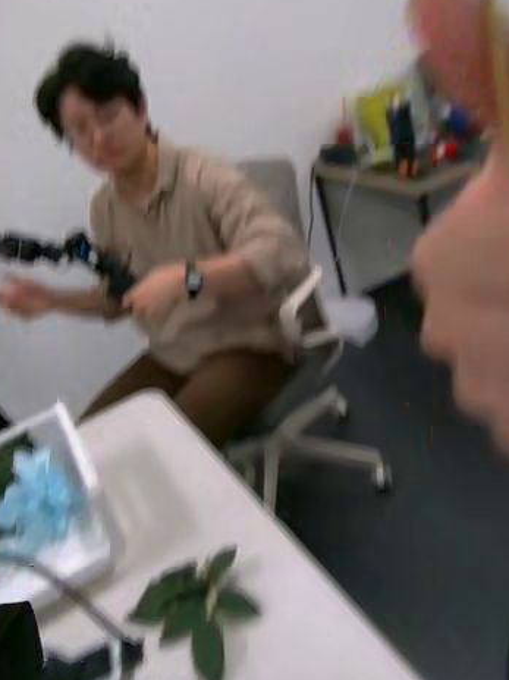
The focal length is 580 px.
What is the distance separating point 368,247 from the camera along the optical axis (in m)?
2.755

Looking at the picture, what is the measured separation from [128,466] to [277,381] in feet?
2.125

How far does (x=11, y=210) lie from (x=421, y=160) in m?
1.476

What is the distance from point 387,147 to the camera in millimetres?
2276

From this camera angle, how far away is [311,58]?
2277 millimetres

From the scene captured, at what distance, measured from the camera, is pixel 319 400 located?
202.5 centimetres

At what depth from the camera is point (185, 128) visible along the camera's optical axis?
2177 millimetres

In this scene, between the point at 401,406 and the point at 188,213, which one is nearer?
the point at 188,213

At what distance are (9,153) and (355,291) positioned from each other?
5.366ft

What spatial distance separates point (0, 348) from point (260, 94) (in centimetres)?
139.2

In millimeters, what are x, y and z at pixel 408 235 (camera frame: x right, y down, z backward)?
(749, -507, -2791)

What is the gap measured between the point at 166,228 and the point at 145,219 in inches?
1.98

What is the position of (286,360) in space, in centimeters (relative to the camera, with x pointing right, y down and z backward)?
(8.5, 5.4, -152.9)

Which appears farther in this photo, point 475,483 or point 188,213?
point 475,483

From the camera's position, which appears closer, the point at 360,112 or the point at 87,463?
the point at 87,463

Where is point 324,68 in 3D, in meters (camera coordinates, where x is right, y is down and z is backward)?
(0.285, -1.102, -2.314)

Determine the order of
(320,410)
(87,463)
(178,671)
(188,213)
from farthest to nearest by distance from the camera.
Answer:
(320,410)
(188,213)
(87,463)
(178,671)

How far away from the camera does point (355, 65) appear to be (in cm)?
236.1

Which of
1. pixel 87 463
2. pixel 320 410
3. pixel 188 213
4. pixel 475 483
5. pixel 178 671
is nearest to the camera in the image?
pixel 178 671

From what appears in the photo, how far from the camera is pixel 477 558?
144.2cm

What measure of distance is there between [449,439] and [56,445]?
4.426ft

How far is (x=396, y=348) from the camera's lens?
2.397 m

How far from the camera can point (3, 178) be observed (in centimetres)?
197.8
